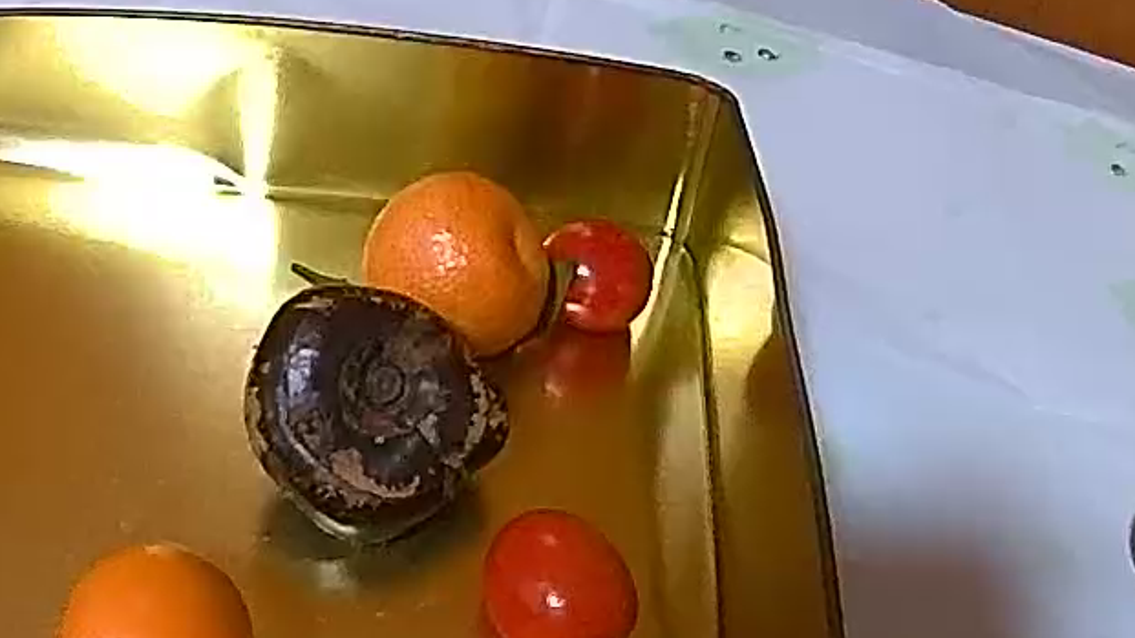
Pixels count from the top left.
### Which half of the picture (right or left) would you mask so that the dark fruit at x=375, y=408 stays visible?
right

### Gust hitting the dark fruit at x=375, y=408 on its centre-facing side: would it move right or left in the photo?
left

